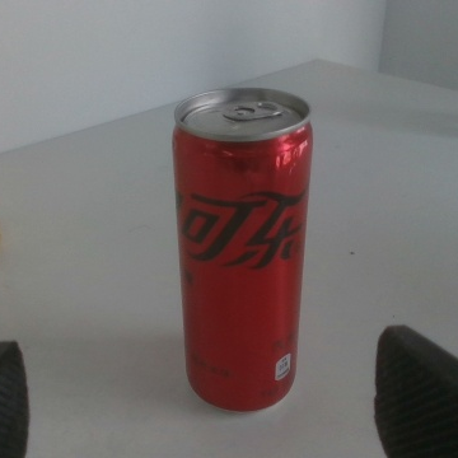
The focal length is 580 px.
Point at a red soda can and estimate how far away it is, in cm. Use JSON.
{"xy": [243, 131], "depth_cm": 21.3}
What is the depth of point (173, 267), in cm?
39.2
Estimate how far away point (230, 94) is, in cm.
24.6
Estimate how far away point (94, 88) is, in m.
0.615
